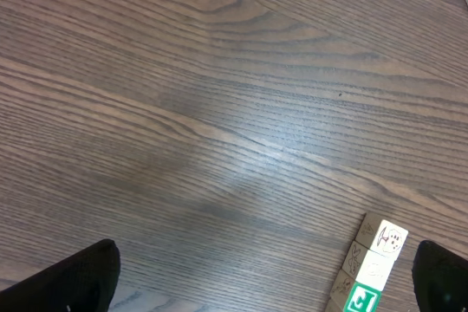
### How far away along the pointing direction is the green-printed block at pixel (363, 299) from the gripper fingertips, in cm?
Along the gripper's pointing direction, the green-printed block at pixel (363, 299) lies ahead of the fingertips by 10.0 cm.

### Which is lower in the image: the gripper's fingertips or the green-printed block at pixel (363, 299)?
In the image, the green-printed block at pixel (363, 299) appears lower than the gripper's fingertips.

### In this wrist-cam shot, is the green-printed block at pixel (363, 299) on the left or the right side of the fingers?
The green-printed block at pixel (363, 299) is positioned to the gripper's right.

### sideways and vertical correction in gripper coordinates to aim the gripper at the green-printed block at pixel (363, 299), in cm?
The sideways and vertical offset from the gripper's axis to the green-printed block at pixel (363, 299) is 9.3 cm right and 15.5 cm down.

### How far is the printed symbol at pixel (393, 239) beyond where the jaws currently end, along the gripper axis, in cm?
Projected onto the approach axis, the distance from the fingertips to the printed symbol at pixel (393, 239) comes to 12.7 cm.

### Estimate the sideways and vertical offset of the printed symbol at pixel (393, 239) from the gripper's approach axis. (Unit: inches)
The alignment correction needed for the printed symbol at pixel (393, 239) in the tool frame is 4.8 in right and 4.3 in down.

